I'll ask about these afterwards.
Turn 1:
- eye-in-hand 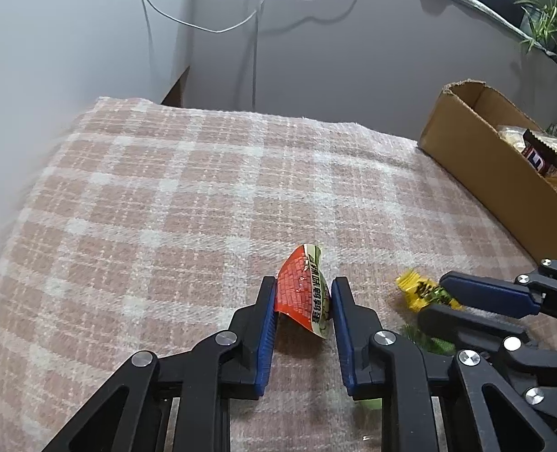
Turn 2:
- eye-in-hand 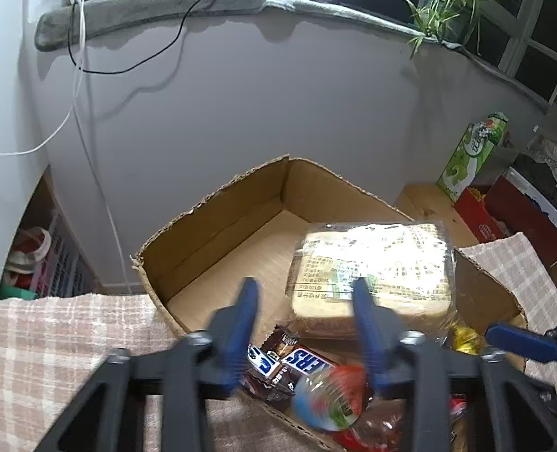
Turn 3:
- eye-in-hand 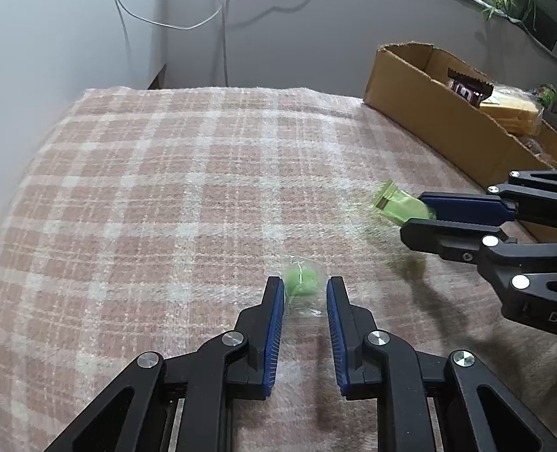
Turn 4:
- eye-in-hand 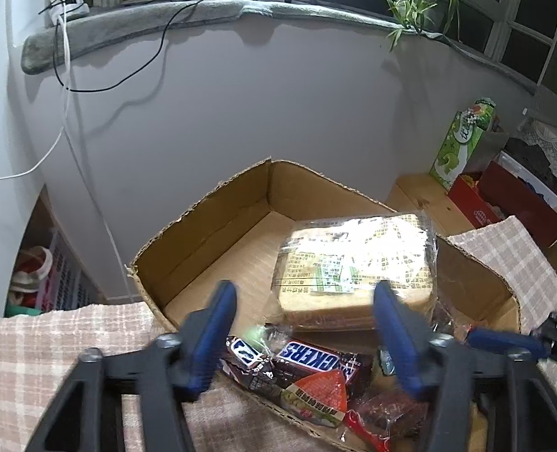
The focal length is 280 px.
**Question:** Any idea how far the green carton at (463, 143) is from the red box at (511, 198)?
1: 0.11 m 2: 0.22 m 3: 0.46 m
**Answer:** 2

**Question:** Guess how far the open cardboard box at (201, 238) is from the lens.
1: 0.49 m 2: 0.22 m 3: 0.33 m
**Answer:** 2

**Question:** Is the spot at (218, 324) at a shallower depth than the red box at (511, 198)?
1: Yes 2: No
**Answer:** 1

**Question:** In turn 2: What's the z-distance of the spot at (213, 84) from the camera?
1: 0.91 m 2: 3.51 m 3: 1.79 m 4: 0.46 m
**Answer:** 4

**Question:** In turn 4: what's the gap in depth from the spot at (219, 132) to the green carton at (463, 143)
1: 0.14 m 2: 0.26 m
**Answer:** 1

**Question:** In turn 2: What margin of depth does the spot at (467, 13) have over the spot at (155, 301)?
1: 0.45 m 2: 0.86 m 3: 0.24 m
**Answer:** 3

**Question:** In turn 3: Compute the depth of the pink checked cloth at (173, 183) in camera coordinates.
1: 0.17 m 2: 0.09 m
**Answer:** 1

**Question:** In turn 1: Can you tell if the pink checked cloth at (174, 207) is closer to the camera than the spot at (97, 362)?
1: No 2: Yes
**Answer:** 1

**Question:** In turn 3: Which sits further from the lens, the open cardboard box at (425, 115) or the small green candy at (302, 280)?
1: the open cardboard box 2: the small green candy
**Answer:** 1

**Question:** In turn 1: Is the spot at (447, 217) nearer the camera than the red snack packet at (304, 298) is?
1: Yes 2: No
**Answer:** 2

